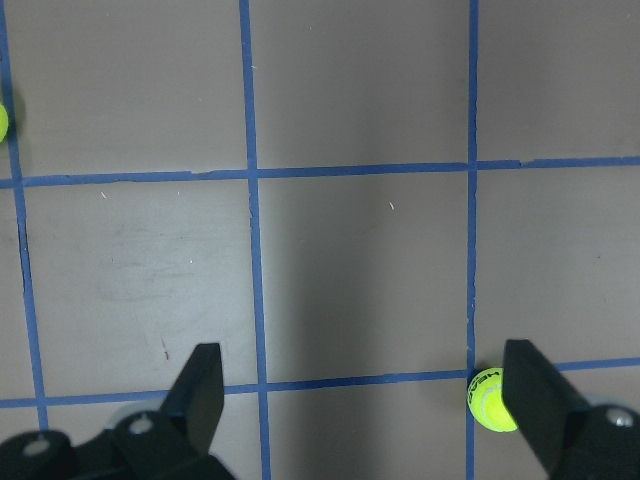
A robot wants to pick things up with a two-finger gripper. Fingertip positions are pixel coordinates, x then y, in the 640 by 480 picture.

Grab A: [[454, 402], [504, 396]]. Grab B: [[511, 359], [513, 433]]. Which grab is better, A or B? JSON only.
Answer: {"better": "A", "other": "misses"}

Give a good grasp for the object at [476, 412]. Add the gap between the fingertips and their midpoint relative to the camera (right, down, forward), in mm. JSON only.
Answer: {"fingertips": [[466, 368], [501, 434]], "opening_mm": 90, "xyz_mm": [171, 180, 513]}

